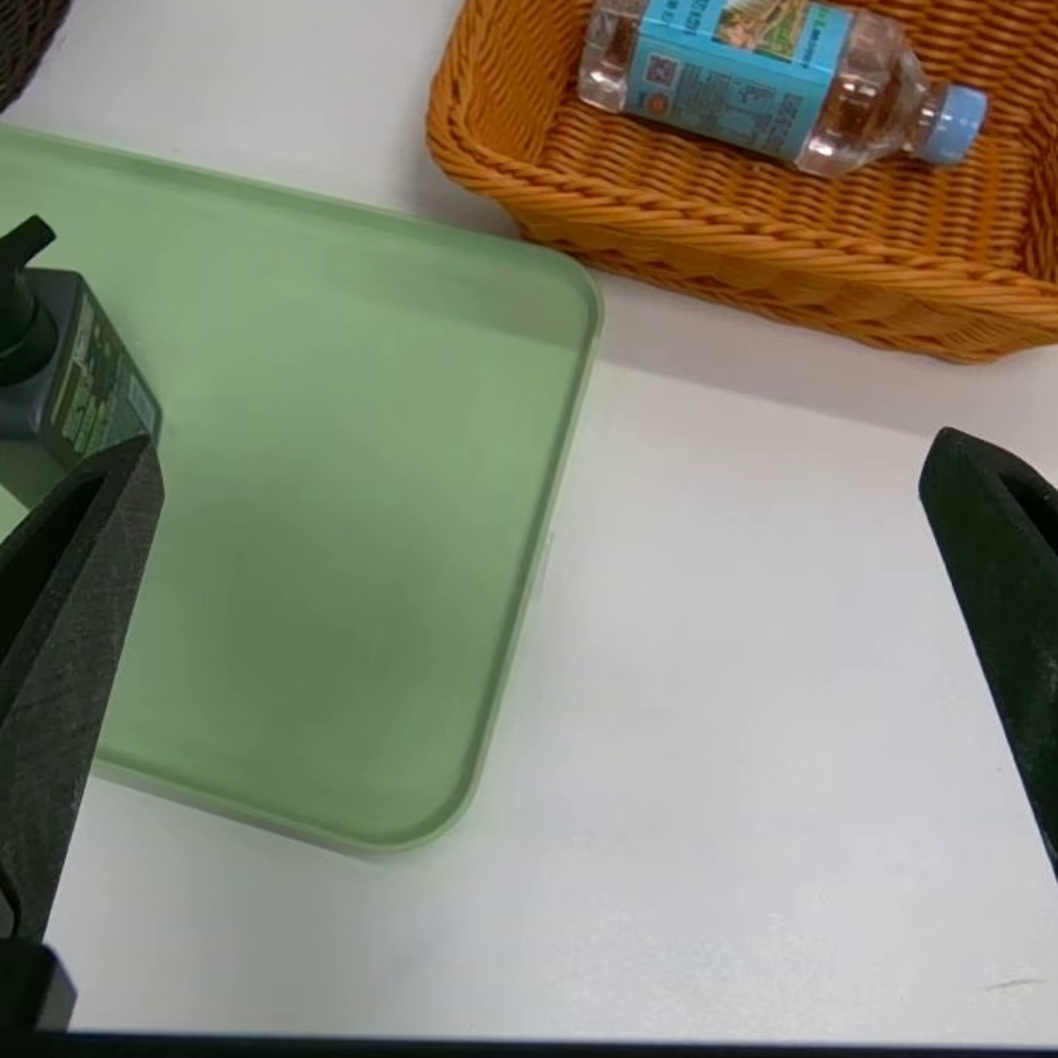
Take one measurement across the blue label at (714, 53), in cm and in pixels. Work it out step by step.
True span: about 8.3 cm
Opposite edges: (640, 31), (829, 89)
Span in the image = sqrt((829 - 640)^2 + (89 - 31)^2) = 198 px
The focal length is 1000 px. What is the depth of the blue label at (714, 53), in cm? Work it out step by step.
Depth = focal length * true span / span in the image = 1000 * 8.3 / 198 = 41.9 cm
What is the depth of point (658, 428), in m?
0.43
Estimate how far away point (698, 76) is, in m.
0.43
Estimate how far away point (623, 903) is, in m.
0.36
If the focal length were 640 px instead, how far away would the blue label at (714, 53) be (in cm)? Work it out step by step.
Depth = focal length * true span / span in the image = 640 * 8.3 / 198 = 26.8 cm
